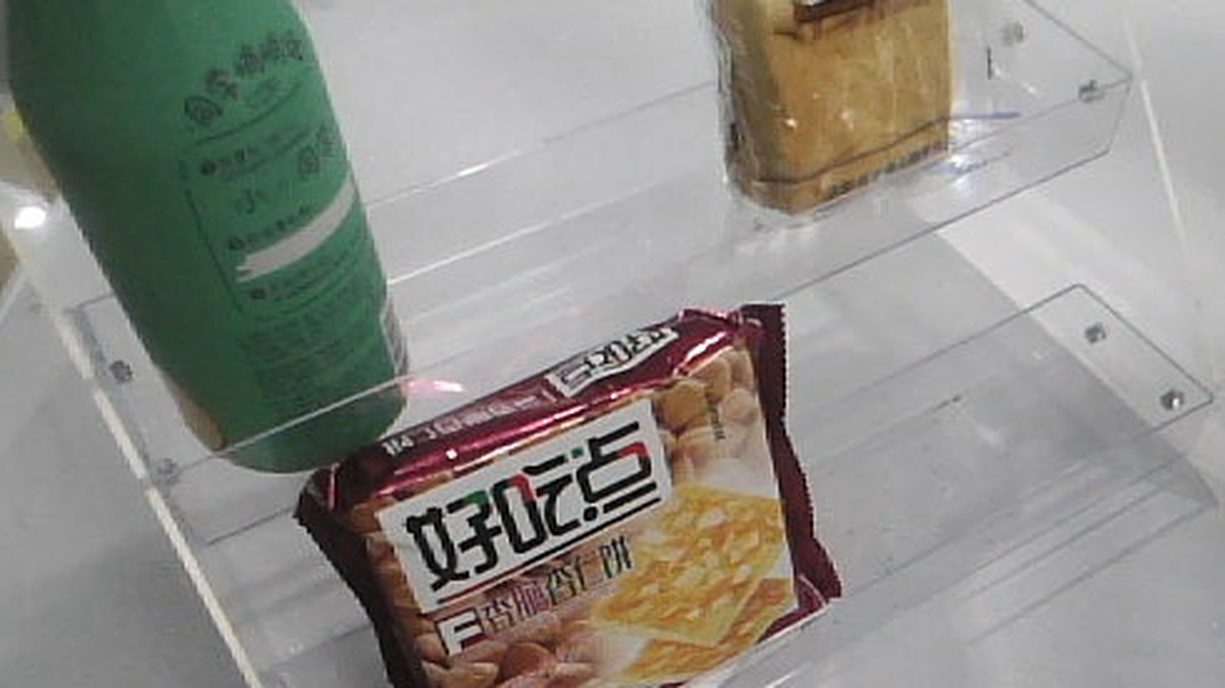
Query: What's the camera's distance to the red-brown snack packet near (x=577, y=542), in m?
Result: 0.35 m
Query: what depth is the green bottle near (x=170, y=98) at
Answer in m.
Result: 0.26 m
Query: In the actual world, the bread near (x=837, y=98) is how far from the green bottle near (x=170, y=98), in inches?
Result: 8 in
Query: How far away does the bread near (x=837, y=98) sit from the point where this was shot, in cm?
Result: 39 cm
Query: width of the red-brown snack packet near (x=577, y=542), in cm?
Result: 13 cm
